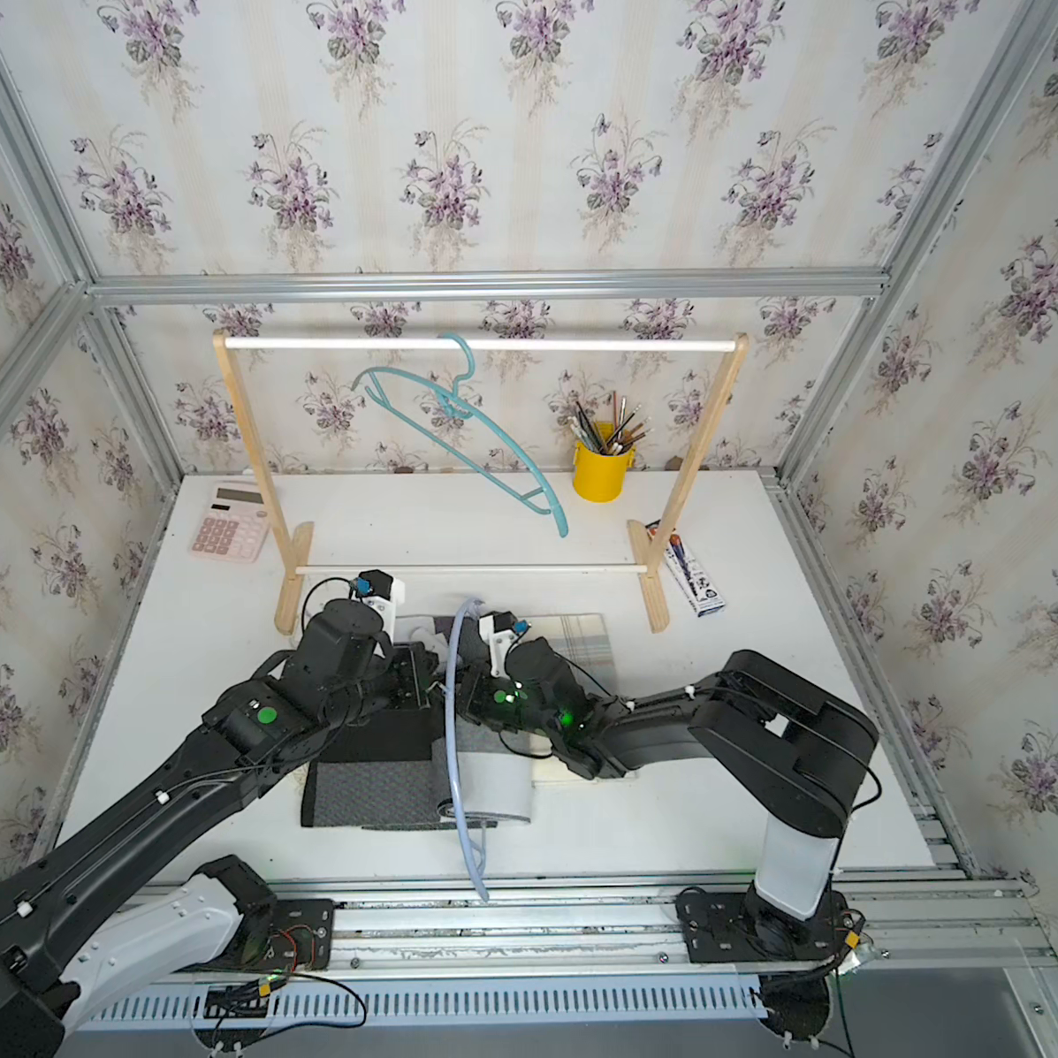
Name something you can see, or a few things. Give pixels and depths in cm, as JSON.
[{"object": "teal clothes hanger", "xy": [527, 499], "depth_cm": 81.9}, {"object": "blue white pencil box", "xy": [704, 596], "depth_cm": 104.5}, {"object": "wooden clothes rack", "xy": [647, 550], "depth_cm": 110.4}, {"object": "yellow pencil cup", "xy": [599, 477], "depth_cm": 116.7}, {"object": "pencils in cup", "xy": [625, 430], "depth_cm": 114.1}, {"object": "pink calculator", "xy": [232, 523], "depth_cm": 112.9}]
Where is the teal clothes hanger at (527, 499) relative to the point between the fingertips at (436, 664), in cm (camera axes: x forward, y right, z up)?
5.5, 11.3, 19.7
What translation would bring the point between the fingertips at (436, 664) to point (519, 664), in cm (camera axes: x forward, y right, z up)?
-4.3, 9.4, 0.9
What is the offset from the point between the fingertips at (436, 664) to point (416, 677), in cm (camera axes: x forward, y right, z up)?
-10.8, -1.6, 0.9
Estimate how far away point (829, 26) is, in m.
0.759
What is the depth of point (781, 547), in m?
1.132
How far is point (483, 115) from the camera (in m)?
0.828
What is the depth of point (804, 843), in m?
0.547
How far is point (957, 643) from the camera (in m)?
0.883
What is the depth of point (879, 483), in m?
1.037
